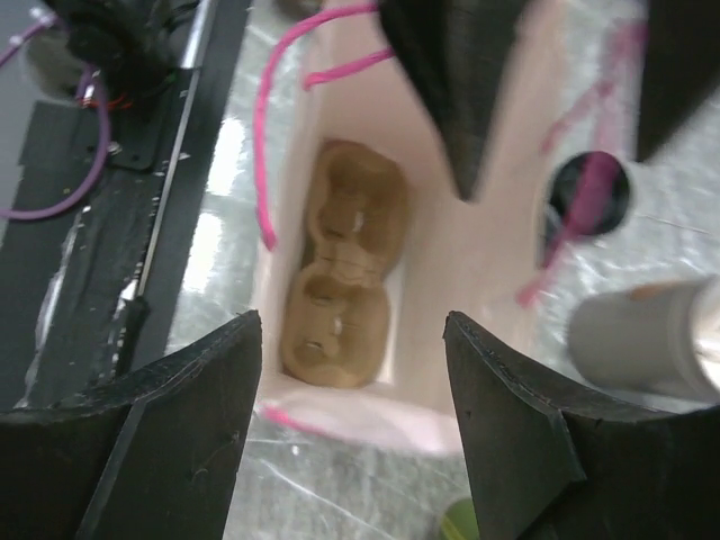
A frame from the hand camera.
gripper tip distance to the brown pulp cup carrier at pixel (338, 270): 0.26 m
